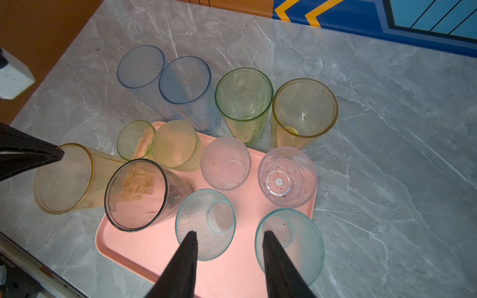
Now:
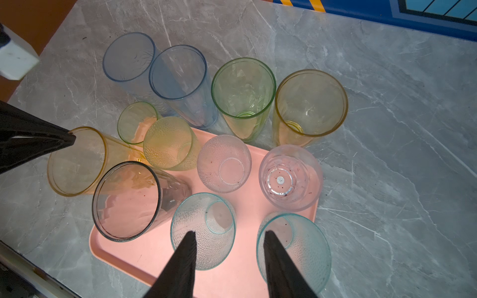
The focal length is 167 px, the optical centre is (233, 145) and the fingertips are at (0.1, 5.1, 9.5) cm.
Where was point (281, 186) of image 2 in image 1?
[279, 187]
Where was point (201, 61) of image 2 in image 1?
[205, 70]
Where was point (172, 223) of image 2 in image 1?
[177, 217]
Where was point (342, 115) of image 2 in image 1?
[333, 118]
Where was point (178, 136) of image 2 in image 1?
[183, 139]
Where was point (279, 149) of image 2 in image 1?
[277, 151]
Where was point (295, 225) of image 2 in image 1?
[293, 224]
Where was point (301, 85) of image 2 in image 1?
[296, 92]
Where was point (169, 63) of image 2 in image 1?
[177, 72]
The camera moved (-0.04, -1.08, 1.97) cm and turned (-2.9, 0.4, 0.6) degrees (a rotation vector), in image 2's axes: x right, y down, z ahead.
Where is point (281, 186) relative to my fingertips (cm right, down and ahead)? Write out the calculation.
In image 1: (279, 187)
Lens distortion: small
Corrected for the turn = (279, 187) rotated by (2.9, -0.4, -0.6) degrees = (278, 178)
Parallax in y = 178 - 186 = -8 px, too small to triangulate
Depth ≈ 30.5 cm
Right of the camera ≈ 8.8 cm
Down from the camera ≈ 6.9 cm
Offset = (right, down, depth) - fingertips = (8.8, 6.9, 30.5) - (0.1, 5.1, 9.5) = (8.7, 1.8, 21.0) cm
Between the fingers? no
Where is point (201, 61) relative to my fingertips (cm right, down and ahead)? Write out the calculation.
In image 1: (205, 70)
Lens distortion: small
Corrected for the turn = (205, 70) rotated by (2.9, -0.4, -0.6) degrees = (202, 60)
Parallax in x = 202 - 201 = 1 px, too small to triangulate
Depth ≈ 23.8 cm
Right of the camera ≈ -4.6 cm
Down from the camera ≈ -11.2 cm
Offset = (right, down, depth) - fingertips = (-4.6, -11.2, 23.8) - (0.1, 5.1, 9.5) = (-4.7, -16.3, 14.3) cm
Between the fingers? no
